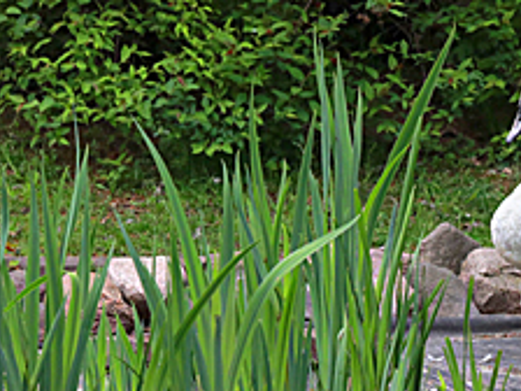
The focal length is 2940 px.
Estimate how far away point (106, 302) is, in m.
12.81
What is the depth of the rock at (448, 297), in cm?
1482.0
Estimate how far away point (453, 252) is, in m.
16.31
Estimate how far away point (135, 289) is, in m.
13.68
